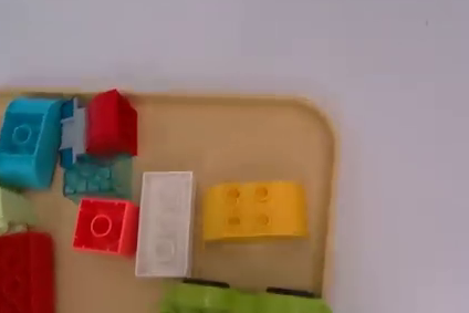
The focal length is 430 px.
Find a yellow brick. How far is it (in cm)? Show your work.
Location: (253, 212)
Opposite edges: (201, 213), (306, 209)
Span in the image = sqrt((306 - 201)^2 + (213 - 209)^2) = 105 px
Real span ≈ 6.1 cm
Distance from the camera = focal length * real span / span in the image = 430 * 6.1 / 105 = 25.0 cm
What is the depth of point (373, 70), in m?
0.28
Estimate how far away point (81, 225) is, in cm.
25.8
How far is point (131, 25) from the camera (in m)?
0.31
